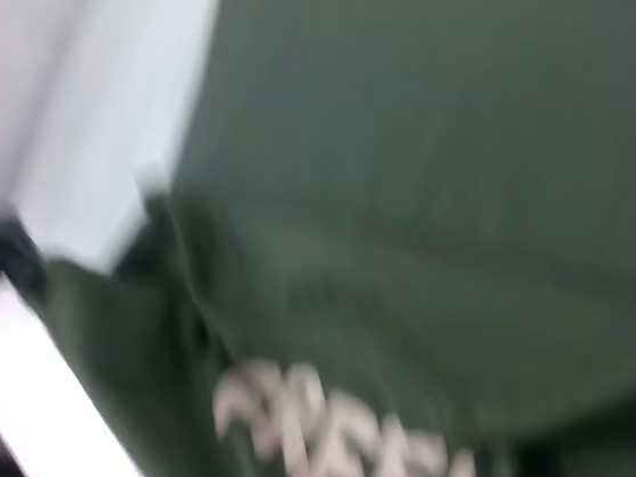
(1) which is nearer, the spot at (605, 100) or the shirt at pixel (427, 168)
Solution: the spot at (605, 100)
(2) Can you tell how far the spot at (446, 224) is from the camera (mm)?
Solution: roughly 349mm
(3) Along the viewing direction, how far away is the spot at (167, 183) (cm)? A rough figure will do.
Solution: roughly 57cm
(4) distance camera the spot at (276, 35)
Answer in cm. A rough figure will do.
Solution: roughly 51cm
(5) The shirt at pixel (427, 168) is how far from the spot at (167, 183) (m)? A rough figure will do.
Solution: roughly 0.27m
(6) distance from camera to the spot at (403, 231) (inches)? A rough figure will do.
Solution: roughly 14in
